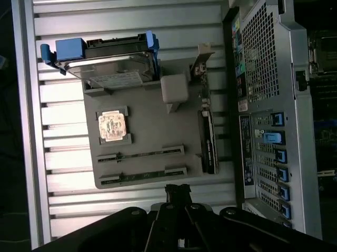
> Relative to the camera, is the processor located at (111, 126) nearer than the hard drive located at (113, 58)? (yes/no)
No.
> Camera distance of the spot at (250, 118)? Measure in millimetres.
That's 317 mm.
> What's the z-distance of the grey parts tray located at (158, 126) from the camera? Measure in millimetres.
About 355 mm from the camera.
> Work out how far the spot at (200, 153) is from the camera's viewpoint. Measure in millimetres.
It's roughly 354 mm from the lens.
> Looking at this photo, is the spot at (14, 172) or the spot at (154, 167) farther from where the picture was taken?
The farther one is the spot at (14, 172).
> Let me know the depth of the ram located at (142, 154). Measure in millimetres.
About 352 mm.
